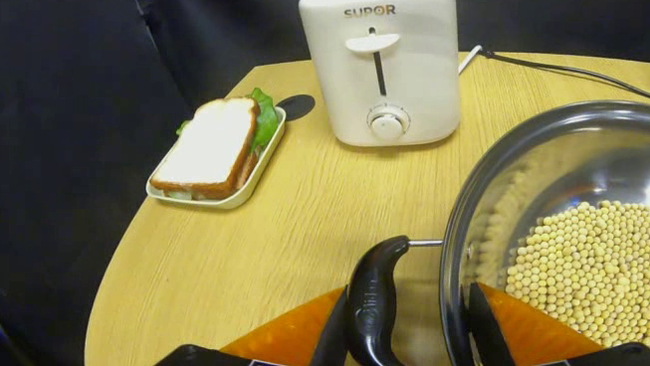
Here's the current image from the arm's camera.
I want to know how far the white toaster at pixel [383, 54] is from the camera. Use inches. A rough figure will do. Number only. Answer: 8
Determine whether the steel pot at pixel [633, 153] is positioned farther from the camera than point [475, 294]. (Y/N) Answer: Y
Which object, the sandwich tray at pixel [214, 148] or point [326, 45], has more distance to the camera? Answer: sandwich tray at pixel [214, 148]
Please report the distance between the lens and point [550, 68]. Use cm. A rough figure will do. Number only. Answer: 31
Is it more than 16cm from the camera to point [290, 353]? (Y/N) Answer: N
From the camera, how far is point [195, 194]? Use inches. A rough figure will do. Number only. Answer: 11
